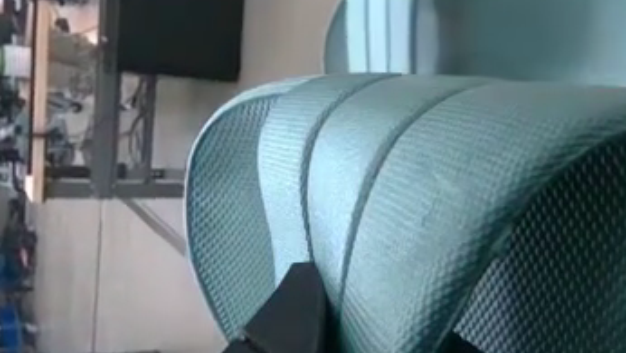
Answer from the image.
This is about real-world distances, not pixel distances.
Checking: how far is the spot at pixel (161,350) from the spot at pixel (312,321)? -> around 376.8 cm
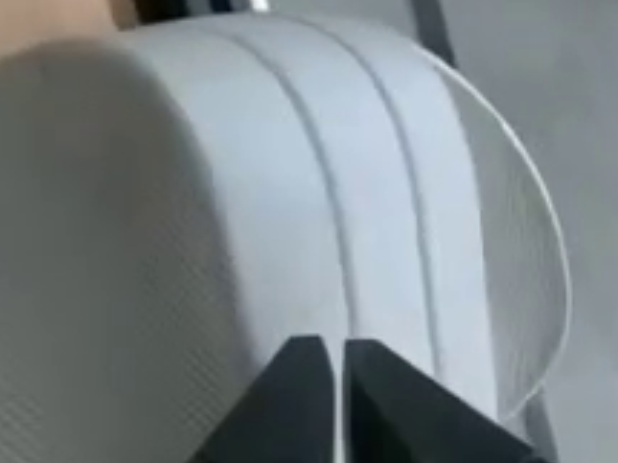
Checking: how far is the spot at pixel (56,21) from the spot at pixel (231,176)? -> around 6.3 cm
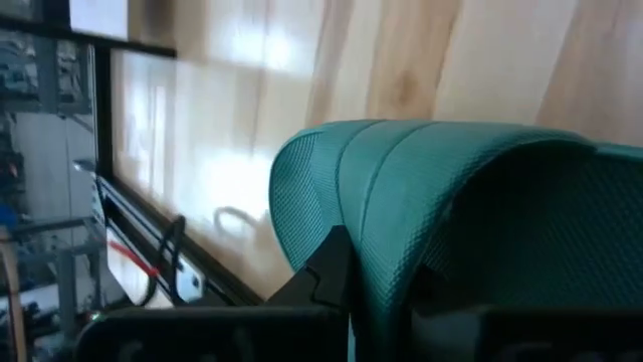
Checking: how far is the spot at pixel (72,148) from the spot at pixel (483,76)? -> around 466.8 cm
